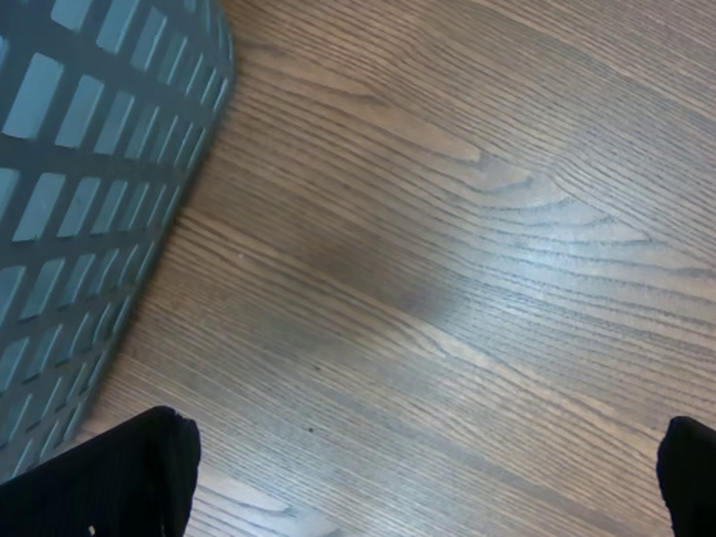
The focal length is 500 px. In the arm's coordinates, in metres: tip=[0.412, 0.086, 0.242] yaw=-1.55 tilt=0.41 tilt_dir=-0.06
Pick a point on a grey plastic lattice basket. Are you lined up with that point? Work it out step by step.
Grey plastic lattice basket: pixel (81, 71)
Where the gripper would land: (408, 293)
Offset right in the picture ≈ -0.113 m
Offset up in the picture ≈ 0.093 m
Picture right, in the arm's axes = (cos(yaw), sin(yaw)) = (cos(-1.55), sin(-1.55)) = (0.021, -1.000)
Picture up, in the arm's axes = (-sin(yaw), cos(yaw)) = (1.000, 0.021)
Move = offset right × picture right + offset up × picture up = -0.113 × (0.021, -1.000) + 0.093 × (1.000, 0.021) = (0.091, 0.115) m
New position = tip + move = (0.412, 0.086) + (0.091, 0.115) = (0.503, 0.201) m
Distance to move = √(0.091² + 0.115²) = 0.147 m
Lined up (within 0.02 m)? 0.147 ≥ 0.02, so no
